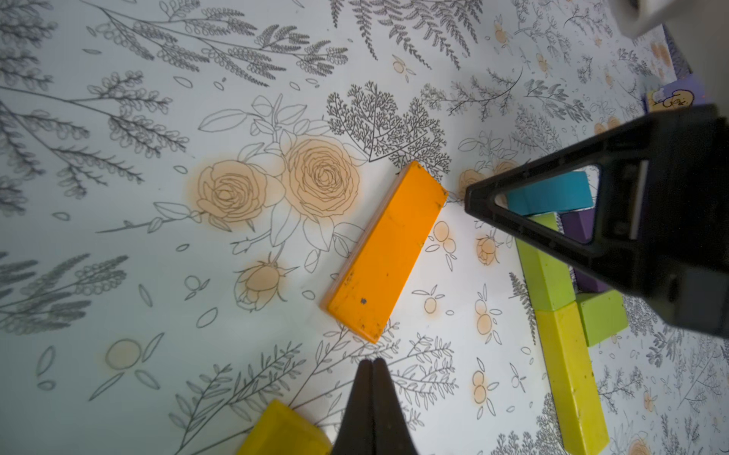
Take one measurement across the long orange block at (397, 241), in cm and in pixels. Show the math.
Actual size ≈ 8.6 cm
Edges: (347, 326), (435, 179)
Apparent size = sqrt((435 - 347)^2 + (326 - 179)^2) = 171 px
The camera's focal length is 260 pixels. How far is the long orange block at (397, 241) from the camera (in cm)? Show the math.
Depth = focal length * actual size / apparent size = 260 * 8.6 / 171 = 13.1 cm
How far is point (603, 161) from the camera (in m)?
0.109
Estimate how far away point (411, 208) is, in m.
0.134
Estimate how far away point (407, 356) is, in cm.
13.4
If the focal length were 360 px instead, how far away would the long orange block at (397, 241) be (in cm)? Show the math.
Depth = focal length * actual size / apparent size = 360 * 8.6 / 171 = 18.1 cm
